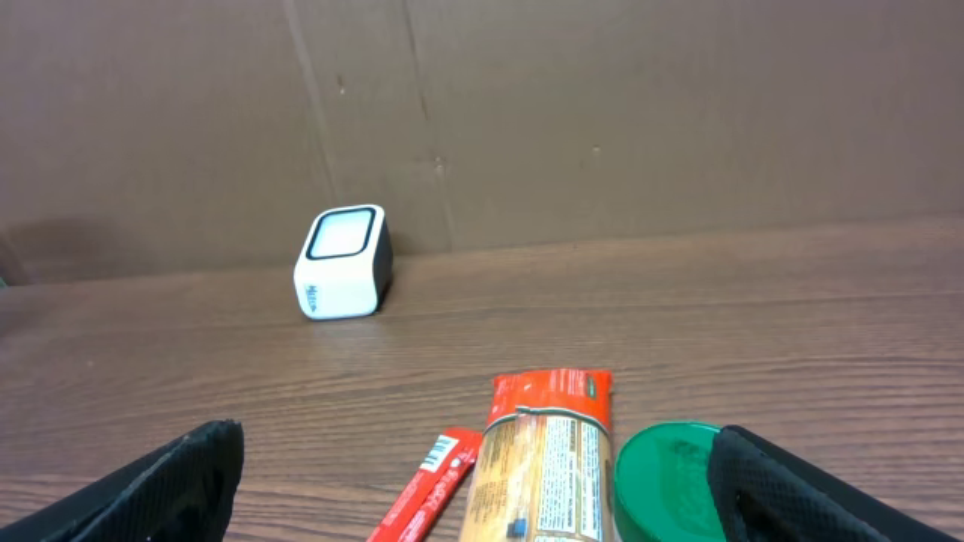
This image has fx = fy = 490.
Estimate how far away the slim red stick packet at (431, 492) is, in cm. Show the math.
Physical size ≈ 2.6 cm
Edge pixels: (411, 478), (445, 502)
Apparent size = √((445 − 411)² + (502 − 478)²) = 42 px
Distance from the camera = focal length × physical size / apparent size = 490 × 2.6 / 42 = 30.3 cm
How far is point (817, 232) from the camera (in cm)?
53.9
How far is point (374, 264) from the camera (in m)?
0.517
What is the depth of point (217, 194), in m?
0.689
